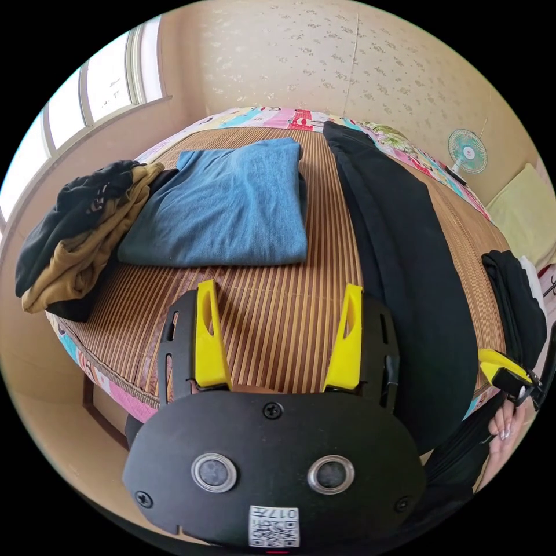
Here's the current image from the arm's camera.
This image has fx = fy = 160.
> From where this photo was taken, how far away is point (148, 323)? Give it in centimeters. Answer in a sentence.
Along the camera's viewing axis, point (148, 323) is 16.5 centimeters out.
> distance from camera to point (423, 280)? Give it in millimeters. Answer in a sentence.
The depth of point (423, 280) is 161 millimeters.
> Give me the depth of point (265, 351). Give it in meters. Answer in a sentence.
Point (265, 351) appears at a camera distance of 0.156 meters.
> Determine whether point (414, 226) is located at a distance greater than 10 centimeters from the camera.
Yes
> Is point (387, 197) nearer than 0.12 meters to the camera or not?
No
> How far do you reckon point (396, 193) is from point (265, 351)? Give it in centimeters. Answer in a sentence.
A string stretched from point (396, 193) to point (265, 351) would measure 34.9 centimeters.
